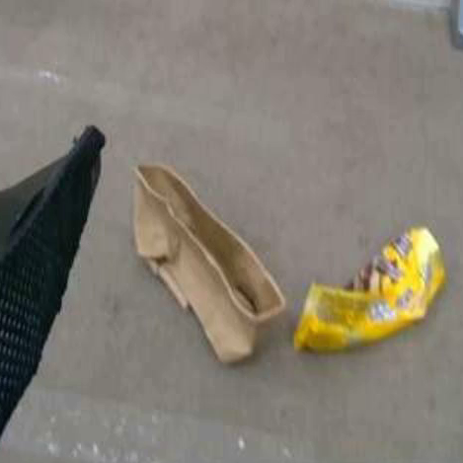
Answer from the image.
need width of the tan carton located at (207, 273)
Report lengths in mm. Roughly 93 mm.
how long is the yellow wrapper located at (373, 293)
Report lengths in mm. Roughly 191 mm.
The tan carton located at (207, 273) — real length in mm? Roughly 203 mm.
